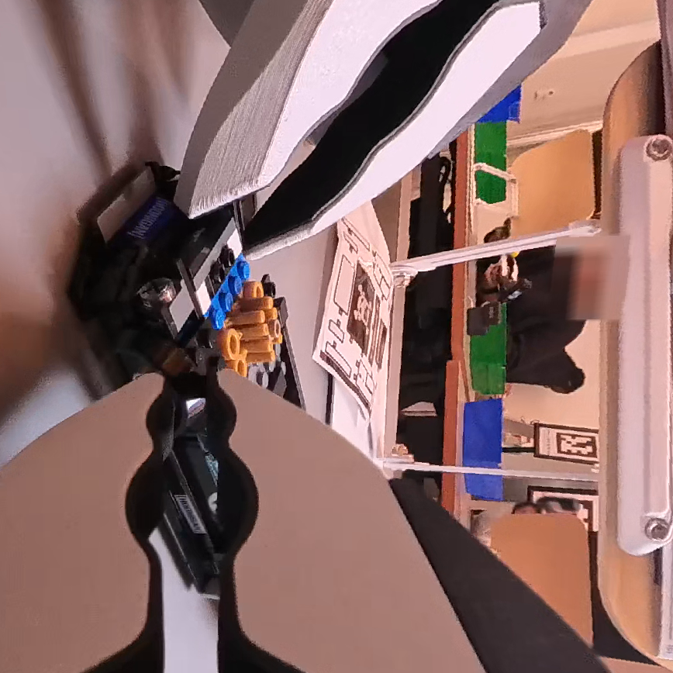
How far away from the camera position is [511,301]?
8.281 feet

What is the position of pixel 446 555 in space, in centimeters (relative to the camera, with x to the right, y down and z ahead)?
(1.4, 2.9, 8.5)

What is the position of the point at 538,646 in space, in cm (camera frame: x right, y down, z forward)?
(2.2, 3.6, 7.3)

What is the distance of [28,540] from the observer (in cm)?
7.4

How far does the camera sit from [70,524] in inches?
3.09

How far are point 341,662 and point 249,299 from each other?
11.7 cm

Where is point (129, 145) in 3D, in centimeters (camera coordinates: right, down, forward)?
(-5.5, -5.0, 16.5)

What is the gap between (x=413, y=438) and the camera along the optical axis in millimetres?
1786

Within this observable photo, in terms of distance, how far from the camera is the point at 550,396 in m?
3.372

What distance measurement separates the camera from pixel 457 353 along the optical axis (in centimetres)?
179.9

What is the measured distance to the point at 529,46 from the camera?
0.190 meters

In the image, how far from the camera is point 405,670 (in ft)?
0.220

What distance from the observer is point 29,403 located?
119mm
